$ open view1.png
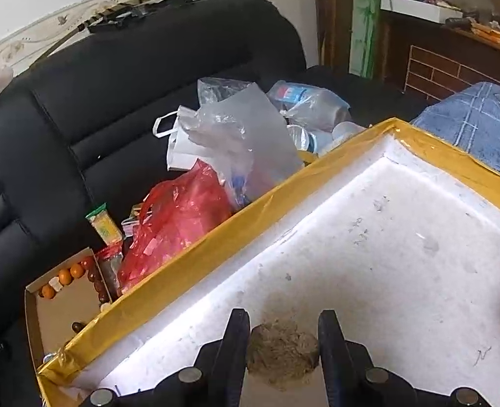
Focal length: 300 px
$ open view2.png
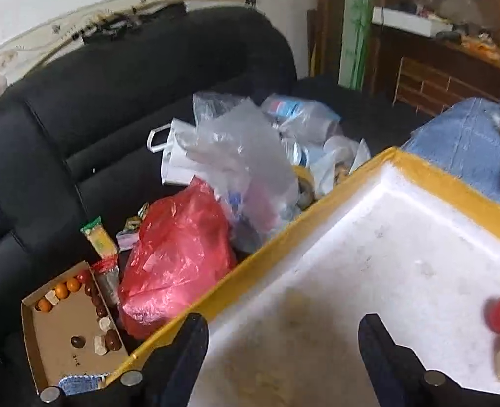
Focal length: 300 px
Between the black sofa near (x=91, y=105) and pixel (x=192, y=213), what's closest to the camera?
pixel (x=192, y=213)
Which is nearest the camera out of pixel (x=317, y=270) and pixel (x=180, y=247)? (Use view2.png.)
pixel (x=317, y=270)
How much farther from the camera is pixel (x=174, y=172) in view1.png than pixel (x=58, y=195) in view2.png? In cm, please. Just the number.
14.9
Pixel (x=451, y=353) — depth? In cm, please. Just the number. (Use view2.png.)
15.0
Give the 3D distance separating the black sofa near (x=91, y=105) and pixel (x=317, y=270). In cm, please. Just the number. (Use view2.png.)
69.2
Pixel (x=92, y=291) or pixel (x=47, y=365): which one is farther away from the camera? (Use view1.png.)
pixel (x=92, y=291)
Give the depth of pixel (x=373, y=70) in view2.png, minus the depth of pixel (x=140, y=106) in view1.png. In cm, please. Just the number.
28.4
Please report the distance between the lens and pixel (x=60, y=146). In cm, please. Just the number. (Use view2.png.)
61.3
